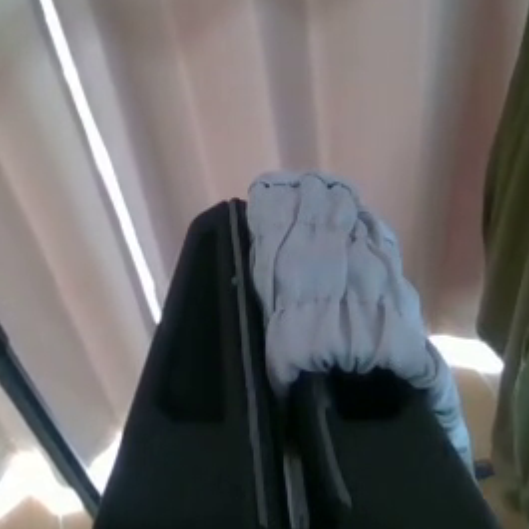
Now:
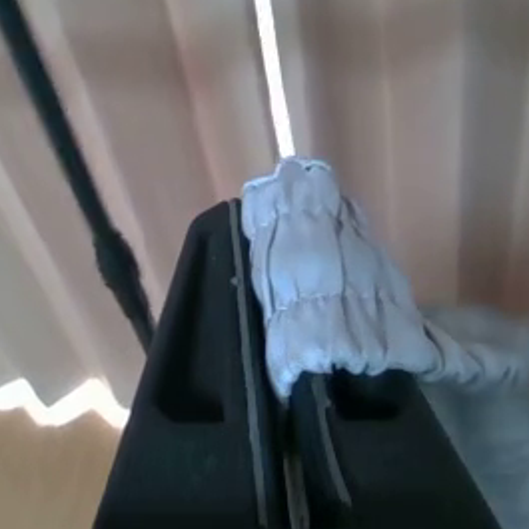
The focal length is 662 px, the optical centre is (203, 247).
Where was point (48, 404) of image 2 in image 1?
out of view
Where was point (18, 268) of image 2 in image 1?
out of view
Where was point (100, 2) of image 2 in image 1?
out of view
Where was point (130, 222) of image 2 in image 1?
out of view
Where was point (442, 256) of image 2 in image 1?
hidden
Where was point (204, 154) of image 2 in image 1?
[5, 178]
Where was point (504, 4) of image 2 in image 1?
out of view
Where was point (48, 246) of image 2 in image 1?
out of view
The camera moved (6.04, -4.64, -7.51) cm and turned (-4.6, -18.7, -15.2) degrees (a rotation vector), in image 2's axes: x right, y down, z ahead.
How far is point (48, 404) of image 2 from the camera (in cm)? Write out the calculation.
Match in image 1: out of view, so can't triangulate
Estimated depth ≈ 146.1 cm
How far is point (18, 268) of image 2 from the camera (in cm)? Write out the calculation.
Match in image 1: out of view, so can't triangulate
Estimated depth ≈ 112.6 cm
